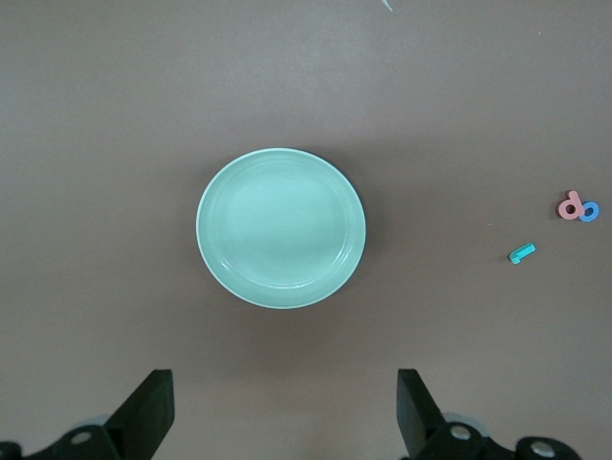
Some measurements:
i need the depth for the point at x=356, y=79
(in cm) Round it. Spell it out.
Forty-two centimetres.

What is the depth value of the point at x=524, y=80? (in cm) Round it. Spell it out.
Forty-one centimetres.

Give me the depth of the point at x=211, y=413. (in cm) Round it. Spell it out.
Fifty-five centimetres.

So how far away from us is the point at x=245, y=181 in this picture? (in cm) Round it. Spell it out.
Forty-four centimetres.

